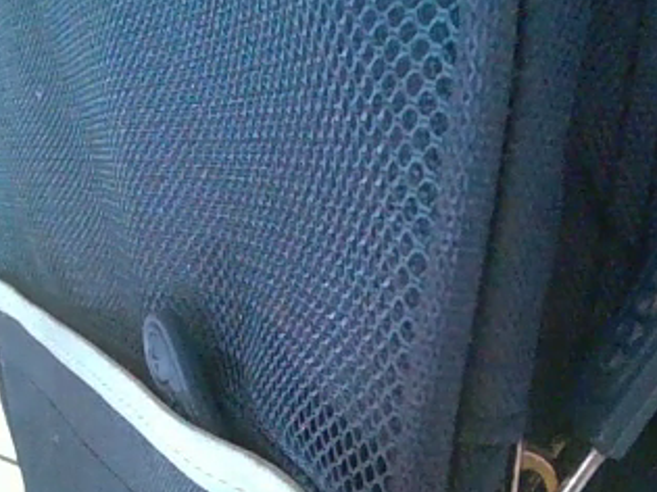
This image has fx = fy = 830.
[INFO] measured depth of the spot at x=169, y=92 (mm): 117
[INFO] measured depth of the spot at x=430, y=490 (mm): 70
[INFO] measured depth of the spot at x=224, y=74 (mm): 103
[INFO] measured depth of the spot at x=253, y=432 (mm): 101
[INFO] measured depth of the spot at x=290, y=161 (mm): 91
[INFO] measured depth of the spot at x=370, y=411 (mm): 78
